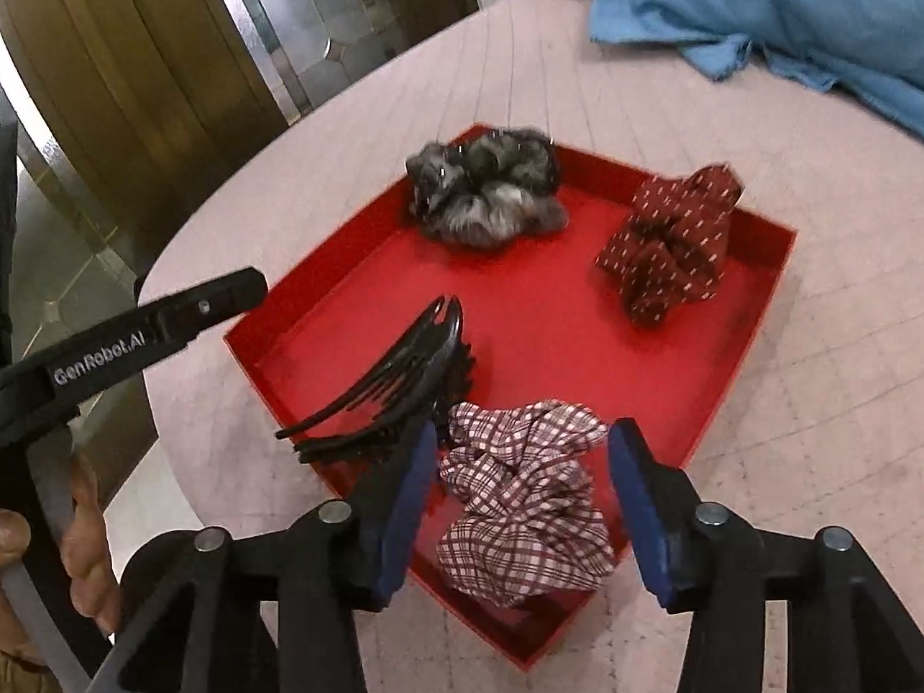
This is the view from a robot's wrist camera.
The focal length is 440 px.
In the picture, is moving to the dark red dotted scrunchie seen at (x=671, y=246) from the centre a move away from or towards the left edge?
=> away from
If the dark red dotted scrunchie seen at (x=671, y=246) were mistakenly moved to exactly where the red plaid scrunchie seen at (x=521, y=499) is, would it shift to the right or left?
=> left
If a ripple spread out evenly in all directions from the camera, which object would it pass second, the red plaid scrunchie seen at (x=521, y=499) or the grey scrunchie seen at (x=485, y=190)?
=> the grey scrunchie
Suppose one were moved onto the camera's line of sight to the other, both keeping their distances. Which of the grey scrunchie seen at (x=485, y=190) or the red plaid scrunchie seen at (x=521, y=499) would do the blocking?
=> the red plaid scrunchie
